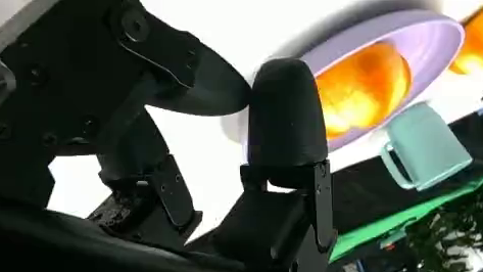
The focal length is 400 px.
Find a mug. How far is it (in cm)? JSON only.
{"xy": [425, 144], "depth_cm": 49.7}
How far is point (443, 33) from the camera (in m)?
0.304
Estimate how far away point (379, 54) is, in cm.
27.1
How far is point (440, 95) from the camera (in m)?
0.525
